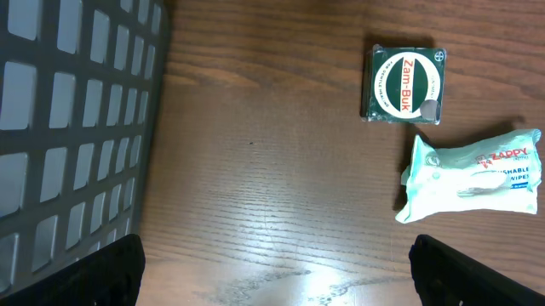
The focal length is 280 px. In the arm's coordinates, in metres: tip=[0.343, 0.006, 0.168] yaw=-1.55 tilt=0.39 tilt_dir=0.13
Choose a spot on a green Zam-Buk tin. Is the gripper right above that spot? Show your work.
Green Zam-Buk tin: pixel (404, 73)
Going straight down, the gripper lands at: (281, 175)
Gap right in the picture: about 0.103 m
Gap up in the picture: about 0.093 m
Picture right, in the arm's axes = (cos(yaw), sin(yaw)) = (cos(-1.55), sin(-1.55)) = (0.021, -1.000)
Picture up, in the arm's axes = (-sin(yaw), cos(yaw)) = (1.000, 0.021)
Move = gap right * picture right + gap up * picture up = 0.103 * (0.021, -1.000) + 0.093 * (1.000, 0.021) = (0.095, -0.101) m
New position = tip + move = (0.343, 0.006) + (0.095, -0.101) = (0.438, -0.095) m
Distance to move = sqrt(0.095^2 + (-0.101)^2) = 0.139 m
Lined up (within 0.02 m)? 0.139 >= 0.02, so no
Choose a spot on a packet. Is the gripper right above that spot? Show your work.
Packet: pixel (481, 175)
Going straight down, the gripper lands at: (281, 175)
Gap right in the picture: about 0.165 m
Gap up in the picture: about 0.009 m
Picture right, in the arm's axes = (cos(yaw), sin(yaw)) = (cos(-1.55), sin(-1.55)) = (0.021, -1.000)
Picture up, in the arm's axes = (-sin(yaw), cos(yaw)) = (1.000, 0.021)
Move = gap right * picture right + gap up * picture up = 0.165 * (0.021, -1.000) + 0.009 * (1.000, 0.021) = (0.012, -0.165) m
New position = tip + move = (0.343, 0.006) + (0.012, -0.165) = (0.355, -0.159) m
Distance to move = sqrt(0.012^2 + (-0.165)^2) = 0.165 m
Lined up (within 0.02 m)? 0.165 >= 0.02, so no
